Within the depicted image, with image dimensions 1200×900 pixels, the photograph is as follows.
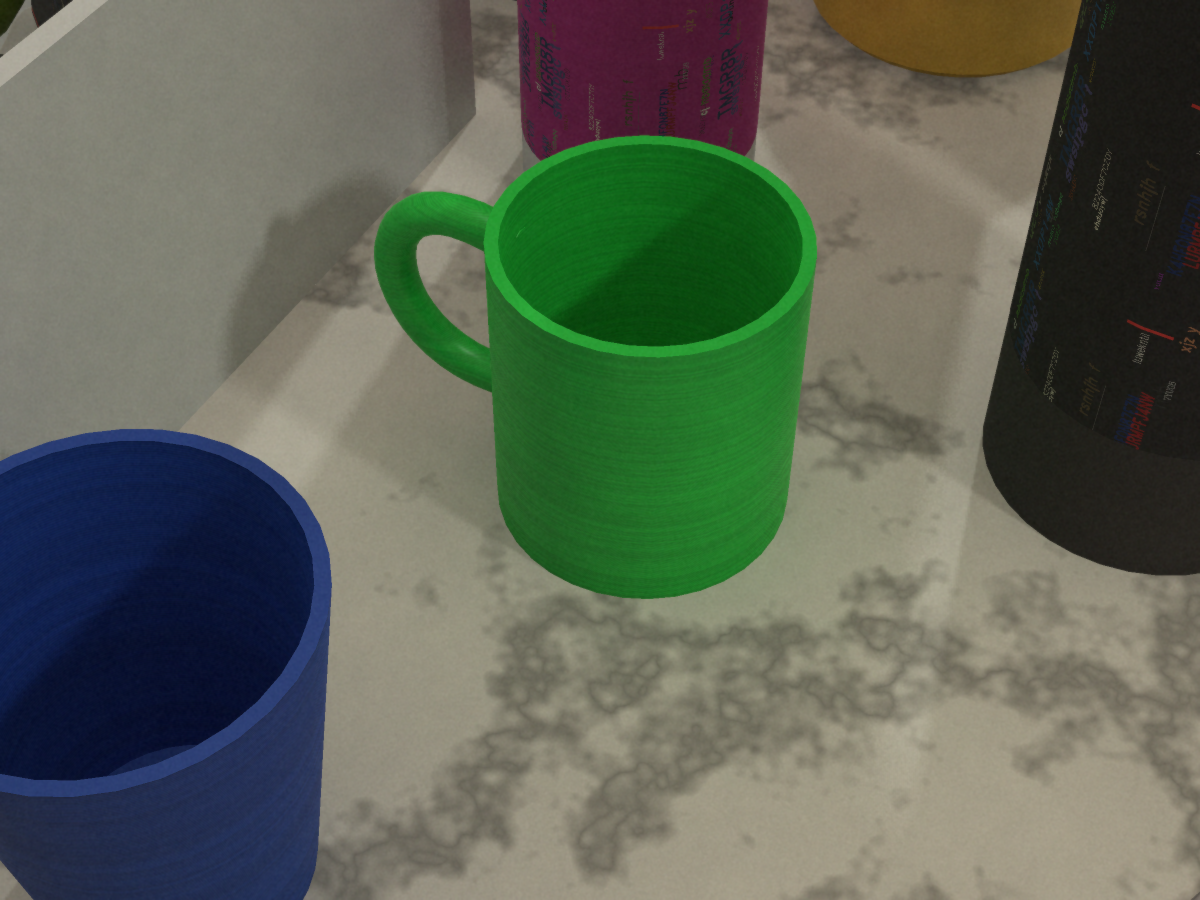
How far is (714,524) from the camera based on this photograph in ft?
1.34

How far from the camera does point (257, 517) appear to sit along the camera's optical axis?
1.111 ft

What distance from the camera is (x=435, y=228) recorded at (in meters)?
0.41

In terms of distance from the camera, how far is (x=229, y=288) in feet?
1.49

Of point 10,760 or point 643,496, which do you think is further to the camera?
point 643,496

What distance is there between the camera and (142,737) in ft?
1.26

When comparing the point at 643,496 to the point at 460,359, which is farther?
the point at 460,359

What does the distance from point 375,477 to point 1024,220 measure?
0.20m

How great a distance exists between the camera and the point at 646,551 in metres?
0.41

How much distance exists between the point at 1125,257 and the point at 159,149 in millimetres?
209

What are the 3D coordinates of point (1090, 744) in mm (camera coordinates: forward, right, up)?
(396, 106, -63)

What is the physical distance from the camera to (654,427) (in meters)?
0.38

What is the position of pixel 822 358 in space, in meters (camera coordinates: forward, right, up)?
(0.475, 0.058, 0.024)

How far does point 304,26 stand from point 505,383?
0.11m

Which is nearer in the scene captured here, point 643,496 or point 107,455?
point 107,455

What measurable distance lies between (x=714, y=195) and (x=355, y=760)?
0.15m

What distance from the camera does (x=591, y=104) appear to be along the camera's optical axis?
0.48 m
